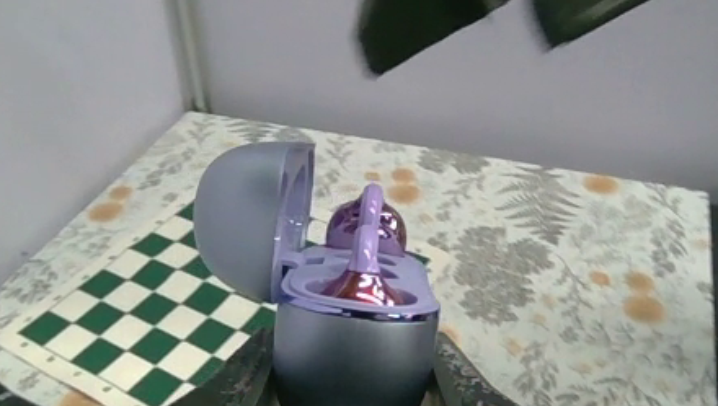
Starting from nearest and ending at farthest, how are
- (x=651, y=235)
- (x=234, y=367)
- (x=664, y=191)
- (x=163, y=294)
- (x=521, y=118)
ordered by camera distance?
(x=234, y=367), (x=163, y=294), (x=651, y=235), (x=664, y=191), (x=521, y=118)

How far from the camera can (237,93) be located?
3.377 ft

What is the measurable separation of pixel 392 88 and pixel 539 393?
48.0cm

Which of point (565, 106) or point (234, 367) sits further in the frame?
point (565, 106)

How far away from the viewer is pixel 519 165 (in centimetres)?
89.5

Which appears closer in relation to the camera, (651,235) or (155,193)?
(651,235)

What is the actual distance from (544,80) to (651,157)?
6.58 inches

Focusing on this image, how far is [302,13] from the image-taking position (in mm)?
927

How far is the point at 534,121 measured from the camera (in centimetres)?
90.2

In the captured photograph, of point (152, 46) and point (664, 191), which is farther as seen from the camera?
point (152, 46)

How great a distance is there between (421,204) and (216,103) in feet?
1.28

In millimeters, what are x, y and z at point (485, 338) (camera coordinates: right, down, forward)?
(119, 128, 653)

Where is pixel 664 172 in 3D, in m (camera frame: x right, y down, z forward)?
(0.385, -0.038, 0.883)

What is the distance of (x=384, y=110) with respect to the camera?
0.97 metres

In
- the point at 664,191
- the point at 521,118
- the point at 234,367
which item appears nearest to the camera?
the point at 234,367

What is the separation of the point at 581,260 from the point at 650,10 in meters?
0.29

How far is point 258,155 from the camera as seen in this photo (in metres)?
0.11

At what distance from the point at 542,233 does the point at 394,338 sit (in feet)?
2.30

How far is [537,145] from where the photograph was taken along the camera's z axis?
0.92 meters

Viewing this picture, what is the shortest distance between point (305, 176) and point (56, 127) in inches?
29.75

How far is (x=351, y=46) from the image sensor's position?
0.93 m

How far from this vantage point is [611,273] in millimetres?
724

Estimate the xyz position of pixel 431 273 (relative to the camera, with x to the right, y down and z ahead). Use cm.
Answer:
(7.6, 7.4, 73.1)
